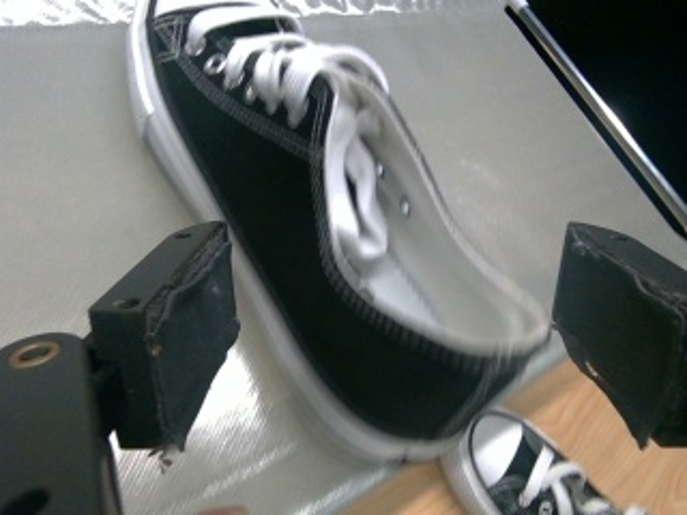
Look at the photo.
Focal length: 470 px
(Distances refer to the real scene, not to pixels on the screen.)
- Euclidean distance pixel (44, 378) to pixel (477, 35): 63.2 cm
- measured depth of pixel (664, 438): 7.4 cm
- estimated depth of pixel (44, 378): 6.6 cm
